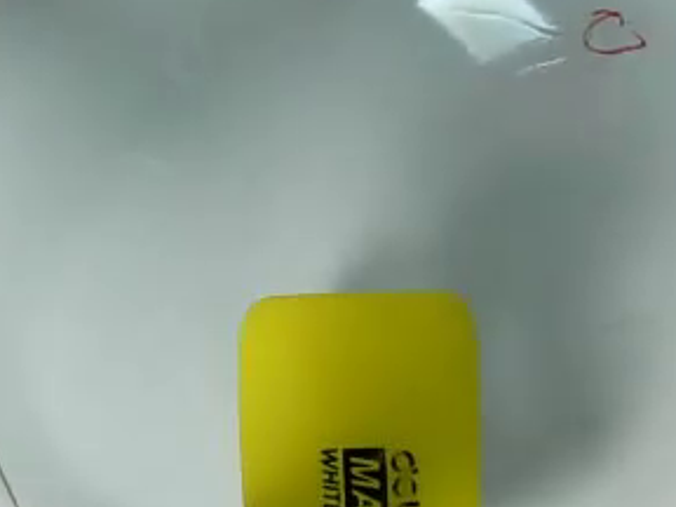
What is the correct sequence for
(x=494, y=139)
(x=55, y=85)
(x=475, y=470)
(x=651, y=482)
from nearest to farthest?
(x=475, y=470), (x=651, y=482), (x=494, y=139), (x=55, y=85)

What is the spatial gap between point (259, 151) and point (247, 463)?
13.7 cm

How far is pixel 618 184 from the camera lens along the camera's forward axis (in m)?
0.176

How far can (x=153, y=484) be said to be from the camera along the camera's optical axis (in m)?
0.161

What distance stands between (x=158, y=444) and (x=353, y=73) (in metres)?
0.165

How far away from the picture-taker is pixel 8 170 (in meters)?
0.212

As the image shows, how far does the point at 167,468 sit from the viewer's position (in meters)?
0.162

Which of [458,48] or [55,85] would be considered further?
[55,85]

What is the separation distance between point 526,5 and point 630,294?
0.472 feet

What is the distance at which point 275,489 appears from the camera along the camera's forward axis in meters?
0.081

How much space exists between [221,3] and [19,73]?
0.406ft

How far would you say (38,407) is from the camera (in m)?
0.175

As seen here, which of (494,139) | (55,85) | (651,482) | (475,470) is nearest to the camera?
(475,470)

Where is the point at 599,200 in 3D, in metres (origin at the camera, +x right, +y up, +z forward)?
(0.100, 0.026, 0.175)

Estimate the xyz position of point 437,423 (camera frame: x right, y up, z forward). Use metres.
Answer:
(0.018, -0.030, 0.083)

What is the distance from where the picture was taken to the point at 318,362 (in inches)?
3.46

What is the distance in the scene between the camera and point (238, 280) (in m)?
0.179

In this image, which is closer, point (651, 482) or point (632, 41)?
point (651, 482)

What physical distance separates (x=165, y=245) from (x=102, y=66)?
115mm

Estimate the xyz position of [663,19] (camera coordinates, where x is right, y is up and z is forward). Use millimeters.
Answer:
(163, 139, 202)

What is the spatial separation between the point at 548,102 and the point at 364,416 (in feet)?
0.537

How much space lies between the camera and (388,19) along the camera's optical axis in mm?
208

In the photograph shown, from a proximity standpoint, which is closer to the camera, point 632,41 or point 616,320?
point 616,320
